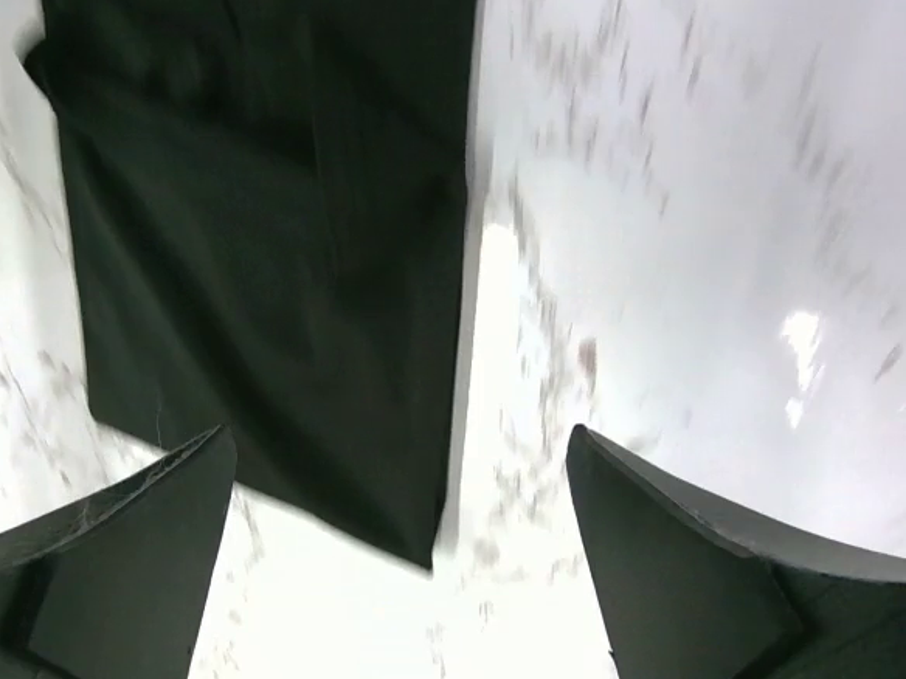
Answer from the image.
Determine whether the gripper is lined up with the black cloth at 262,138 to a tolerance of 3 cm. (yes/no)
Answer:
No.
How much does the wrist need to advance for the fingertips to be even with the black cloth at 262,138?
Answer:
163 mm.
